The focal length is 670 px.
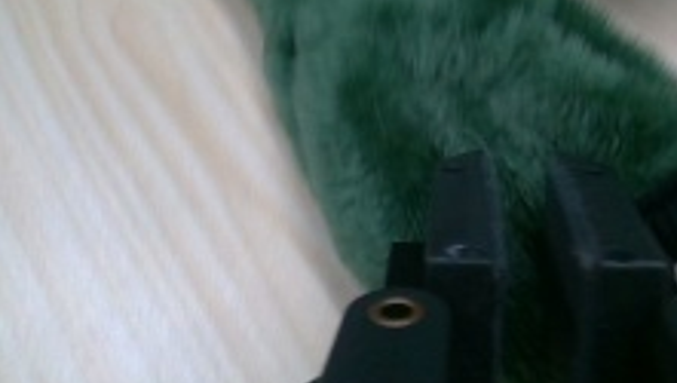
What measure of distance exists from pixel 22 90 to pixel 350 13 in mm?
83

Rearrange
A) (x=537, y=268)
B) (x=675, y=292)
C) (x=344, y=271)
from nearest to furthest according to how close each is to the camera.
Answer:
(x=675, y=292) < (x=537, y=268) < (x=344, y=271)

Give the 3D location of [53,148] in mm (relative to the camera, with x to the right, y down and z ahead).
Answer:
(-58, -9, 149)

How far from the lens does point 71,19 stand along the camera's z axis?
0.532 feet

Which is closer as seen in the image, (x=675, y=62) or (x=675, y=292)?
(x=675, y=292)

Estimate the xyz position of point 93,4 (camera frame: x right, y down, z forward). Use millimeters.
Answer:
(-56, -44, 163)

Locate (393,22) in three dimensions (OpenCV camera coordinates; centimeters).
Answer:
(1.0, -2.9, 11.2)

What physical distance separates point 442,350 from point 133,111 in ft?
0.347

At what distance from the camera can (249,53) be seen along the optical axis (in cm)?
14.8

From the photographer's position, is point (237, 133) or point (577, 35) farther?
point (237, 133)

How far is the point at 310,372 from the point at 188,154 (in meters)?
0.052

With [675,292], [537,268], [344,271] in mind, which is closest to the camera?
[675,292]

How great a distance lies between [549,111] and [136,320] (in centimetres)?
8.3

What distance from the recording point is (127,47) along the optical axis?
0.511 ft

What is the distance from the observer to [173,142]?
5.64 inches

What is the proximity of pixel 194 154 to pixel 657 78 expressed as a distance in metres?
0.090

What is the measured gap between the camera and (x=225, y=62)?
5.85 inches

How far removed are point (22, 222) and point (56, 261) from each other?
0.012m

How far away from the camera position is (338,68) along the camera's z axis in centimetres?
10.6

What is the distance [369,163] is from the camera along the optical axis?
0.325 ft

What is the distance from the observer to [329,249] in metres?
0.126

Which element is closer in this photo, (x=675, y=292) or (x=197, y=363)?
(x=675, y=292)

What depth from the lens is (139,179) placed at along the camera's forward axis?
14.2cm
